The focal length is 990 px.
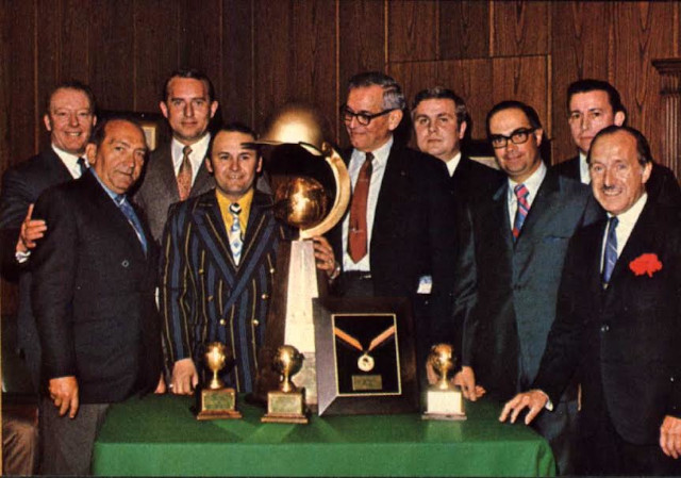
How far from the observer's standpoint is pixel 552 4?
5551mm

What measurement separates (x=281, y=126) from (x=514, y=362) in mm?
2529

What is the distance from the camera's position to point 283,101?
5.94 meters

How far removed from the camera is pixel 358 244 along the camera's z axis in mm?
3965

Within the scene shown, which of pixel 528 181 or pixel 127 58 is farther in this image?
pixel 127 58

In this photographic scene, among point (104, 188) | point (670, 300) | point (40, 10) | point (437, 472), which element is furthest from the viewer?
point (40, 10)

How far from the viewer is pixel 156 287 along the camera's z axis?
387cm

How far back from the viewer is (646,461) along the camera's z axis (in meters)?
3.19

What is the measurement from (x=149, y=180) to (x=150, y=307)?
2.79 ft

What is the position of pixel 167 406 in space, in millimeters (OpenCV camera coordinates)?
(-513, 496, 2949)

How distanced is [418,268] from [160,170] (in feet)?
4.22

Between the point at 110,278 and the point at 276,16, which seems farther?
the point at 276,16

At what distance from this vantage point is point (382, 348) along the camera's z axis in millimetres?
2848

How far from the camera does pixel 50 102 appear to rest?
14.9 feet

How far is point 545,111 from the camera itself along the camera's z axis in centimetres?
553

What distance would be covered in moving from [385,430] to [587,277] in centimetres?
105

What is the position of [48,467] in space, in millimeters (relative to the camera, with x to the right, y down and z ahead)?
(-1092, 855, 3717)

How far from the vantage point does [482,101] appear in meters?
5.66

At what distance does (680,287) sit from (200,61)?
3.56 metres

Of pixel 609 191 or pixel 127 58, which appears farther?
pixel 127 58

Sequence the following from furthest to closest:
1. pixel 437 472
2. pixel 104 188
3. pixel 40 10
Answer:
pixel 40 10 → pixel 104 188 → pixel 437 472

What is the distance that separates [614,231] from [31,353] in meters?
2.41

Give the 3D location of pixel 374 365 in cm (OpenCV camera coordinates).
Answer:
(10, 36, 283)
